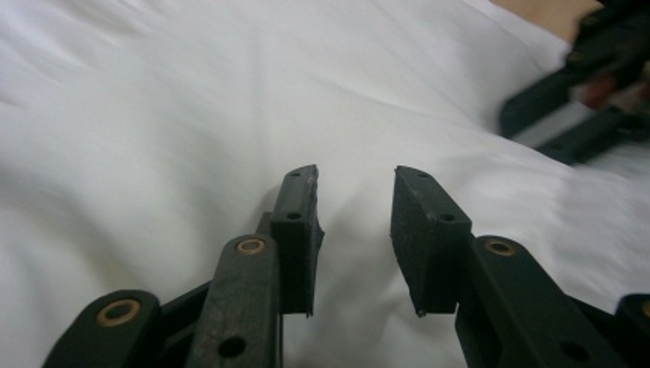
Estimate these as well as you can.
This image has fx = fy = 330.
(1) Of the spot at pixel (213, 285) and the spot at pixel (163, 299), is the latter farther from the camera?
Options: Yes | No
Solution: Yes
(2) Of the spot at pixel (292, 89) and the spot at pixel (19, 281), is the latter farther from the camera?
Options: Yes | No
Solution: No
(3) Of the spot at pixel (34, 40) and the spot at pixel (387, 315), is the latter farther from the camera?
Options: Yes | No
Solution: No
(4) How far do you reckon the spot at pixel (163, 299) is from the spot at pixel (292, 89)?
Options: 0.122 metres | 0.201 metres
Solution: 0.122 metres
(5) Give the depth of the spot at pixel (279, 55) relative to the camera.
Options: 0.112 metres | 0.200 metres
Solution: 0.200 metres
